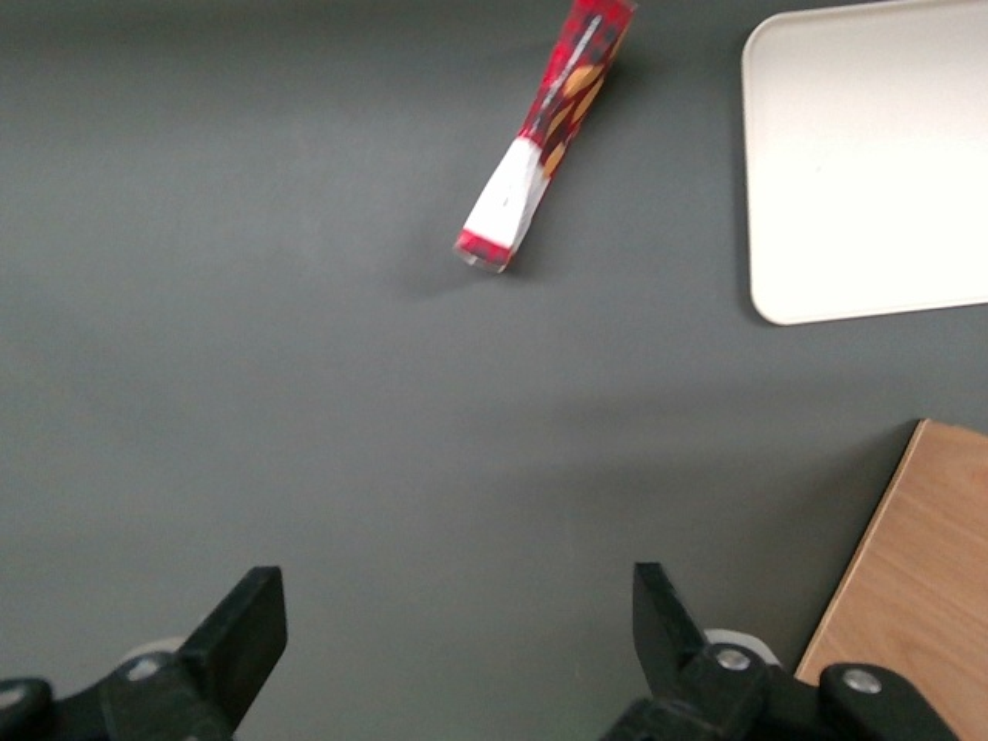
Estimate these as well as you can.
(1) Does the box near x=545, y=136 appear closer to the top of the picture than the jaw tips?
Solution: yes
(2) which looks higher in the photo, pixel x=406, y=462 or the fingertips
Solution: pixel x=406, y=462
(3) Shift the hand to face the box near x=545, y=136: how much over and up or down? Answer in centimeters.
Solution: right by 4.9, up by 18.1
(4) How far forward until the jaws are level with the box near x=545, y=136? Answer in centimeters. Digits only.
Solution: 30.9
